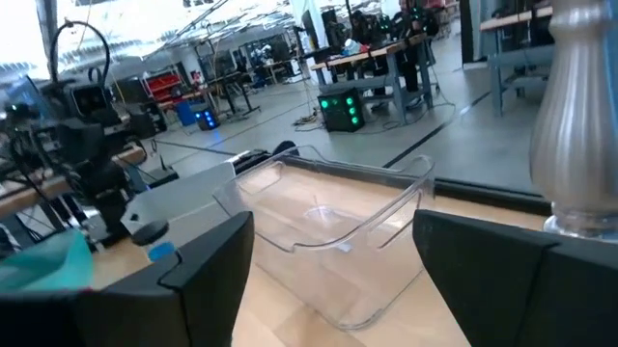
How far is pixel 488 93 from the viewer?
350.8 centimetres

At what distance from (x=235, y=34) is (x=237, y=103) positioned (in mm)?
1065

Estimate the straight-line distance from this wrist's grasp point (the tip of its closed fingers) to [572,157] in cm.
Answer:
15.3

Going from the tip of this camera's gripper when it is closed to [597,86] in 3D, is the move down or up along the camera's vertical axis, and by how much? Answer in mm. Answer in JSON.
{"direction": "up", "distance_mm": 63}

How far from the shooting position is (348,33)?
3459 mm

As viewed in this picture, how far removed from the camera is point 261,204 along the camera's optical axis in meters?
0.596

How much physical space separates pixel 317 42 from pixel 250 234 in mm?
3812

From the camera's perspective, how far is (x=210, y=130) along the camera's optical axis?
16.415ft

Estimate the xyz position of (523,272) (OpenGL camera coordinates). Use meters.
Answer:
(0.042, -0.020, -0.061)

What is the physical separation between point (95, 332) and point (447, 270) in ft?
0.266

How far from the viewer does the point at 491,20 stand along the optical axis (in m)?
2.424

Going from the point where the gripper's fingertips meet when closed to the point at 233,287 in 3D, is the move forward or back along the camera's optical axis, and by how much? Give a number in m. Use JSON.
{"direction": "back", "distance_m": 0.024}

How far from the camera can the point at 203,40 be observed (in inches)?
187.42

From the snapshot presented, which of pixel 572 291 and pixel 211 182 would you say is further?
pixel 211 182

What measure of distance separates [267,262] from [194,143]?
447.2 centimetres

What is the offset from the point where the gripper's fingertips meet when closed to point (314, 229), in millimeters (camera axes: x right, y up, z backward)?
(-1, -66, -353)

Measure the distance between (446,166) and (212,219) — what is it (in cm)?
206.7

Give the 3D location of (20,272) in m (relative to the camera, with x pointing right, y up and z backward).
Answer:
(-0.498, -0.174, -0.540)

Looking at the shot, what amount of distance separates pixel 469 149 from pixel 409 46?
1446mm

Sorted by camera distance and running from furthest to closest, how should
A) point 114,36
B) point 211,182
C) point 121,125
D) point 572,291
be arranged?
point 114,36, point 211,182, point 121,125, point 572,291

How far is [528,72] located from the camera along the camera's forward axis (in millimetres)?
2816

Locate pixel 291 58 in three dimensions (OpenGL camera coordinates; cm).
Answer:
(-27.3, 183.3, -502.8)

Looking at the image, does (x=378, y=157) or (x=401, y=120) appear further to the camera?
(x=401, y=120)

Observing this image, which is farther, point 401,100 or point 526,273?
point 401,100

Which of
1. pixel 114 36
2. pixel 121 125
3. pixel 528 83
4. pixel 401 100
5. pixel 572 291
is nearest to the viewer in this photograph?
pixel 572 291

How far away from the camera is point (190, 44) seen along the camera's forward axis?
473.1 cm

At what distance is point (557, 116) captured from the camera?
0.578 feet
